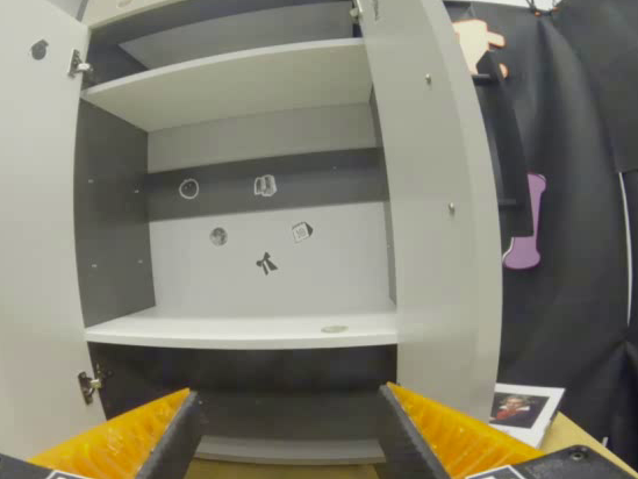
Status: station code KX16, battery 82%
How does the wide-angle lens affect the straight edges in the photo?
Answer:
They look slightly curved.
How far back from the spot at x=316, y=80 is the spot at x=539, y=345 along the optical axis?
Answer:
approximately 306 millimeters
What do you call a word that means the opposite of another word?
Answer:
An antonym
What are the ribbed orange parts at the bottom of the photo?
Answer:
They are the fingers of the gripper.
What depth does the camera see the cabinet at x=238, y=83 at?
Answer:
approximately 553 millimeters
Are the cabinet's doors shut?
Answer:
No, the cabinet's doors are open.
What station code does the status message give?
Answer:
KX16
